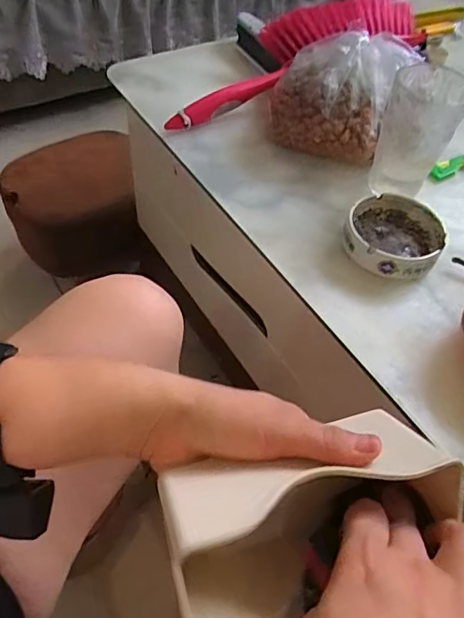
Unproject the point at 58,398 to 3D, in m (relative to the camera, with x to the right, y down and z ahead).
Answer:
(-0.094, 0.049, 0.268)

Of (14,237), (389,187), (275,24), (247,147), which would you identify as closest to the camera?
(389,187)

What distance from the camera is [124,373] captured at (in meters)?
0.27

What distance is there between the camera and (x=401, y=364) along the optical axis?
44.4 centimetres

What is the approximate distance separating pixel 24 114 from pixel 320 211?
1098 mm

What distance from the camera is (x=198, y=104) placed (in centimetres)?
61.6

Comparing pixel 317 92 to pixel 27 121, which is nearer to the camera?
pixel 317 92

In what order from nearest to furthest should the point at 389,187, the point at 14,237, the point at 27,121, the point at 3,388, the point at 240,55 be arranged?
1. the point at 3,388
2. the point at 389,187
3. the point at 240,55
4. the point at 14,237
5. the point at 27,121

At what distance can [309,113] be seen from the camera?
1.892 ft

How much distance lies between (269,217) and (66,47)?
0.94 metres

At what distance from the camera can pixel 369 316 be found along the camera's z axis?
47.4cm

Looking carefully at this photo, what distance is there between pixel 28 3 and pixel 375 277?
1041 millimetres

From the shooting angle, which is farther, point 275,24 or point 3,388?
point 275,24

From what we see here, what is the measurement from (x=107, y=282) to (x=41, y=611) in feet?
0.92

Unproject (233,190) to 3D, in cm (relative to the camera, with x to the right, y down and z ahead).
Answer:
(0.2, -13.7, 57.2)

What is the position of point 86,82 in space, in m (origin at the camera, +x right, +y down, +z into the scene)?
(-0.382, -0.597, 1.303)

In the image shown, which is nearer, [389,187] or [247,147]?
[389,187]

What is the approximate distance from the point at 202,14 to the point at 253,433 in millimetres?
1368

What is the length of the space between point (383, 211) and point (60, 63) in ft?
3.37

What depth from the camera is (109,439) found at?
0.27m

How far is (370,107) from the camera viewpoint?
564mm

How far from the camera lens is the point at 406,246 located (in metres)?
0.52

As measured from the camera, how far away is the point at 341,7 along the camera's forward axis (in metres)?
0.70
